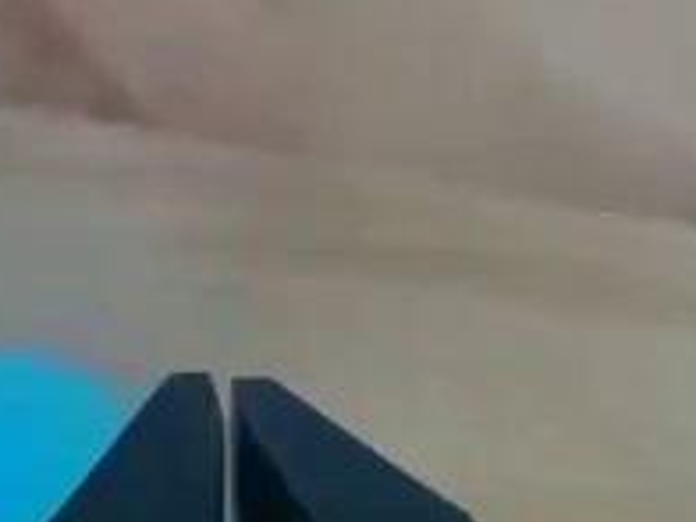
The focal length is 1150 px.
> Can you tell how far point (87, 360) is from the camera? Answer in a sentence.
Point (87, 360) sits 20.8 cm from the camera.
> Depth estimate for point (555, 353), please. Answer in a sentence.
The estimated depth of point (555, 353) from the camera is 21.0 cm.
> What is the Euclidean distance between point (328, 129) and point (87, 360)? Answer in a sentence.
Measured in 3D, the distance from point (328, 129) to point (87, 360) is 7.4 cm.
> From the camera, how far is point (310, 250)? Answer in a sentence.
The distance from the camera to point (310, 250) is 20.6 cm.
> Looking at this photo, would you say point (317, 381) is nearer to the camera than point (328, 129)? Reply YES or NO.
YES
